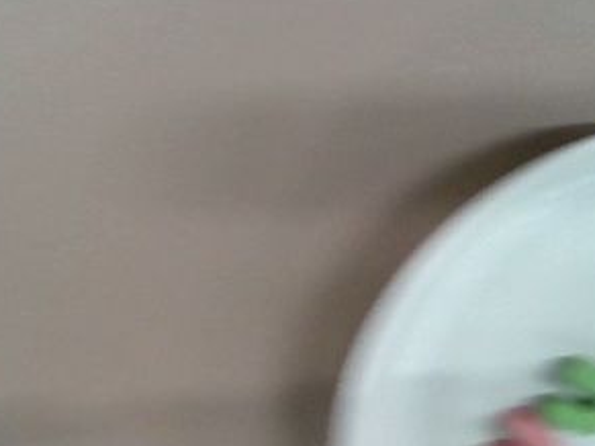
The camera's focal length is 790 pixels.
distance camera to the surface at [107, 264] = 23.7 cm
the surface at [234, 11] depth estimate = 22.4 cm
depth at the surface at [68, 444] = 25.1 cm
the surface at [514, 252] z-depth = 24.3 cm
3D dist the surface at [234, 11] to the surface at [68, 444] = 14.5 cm
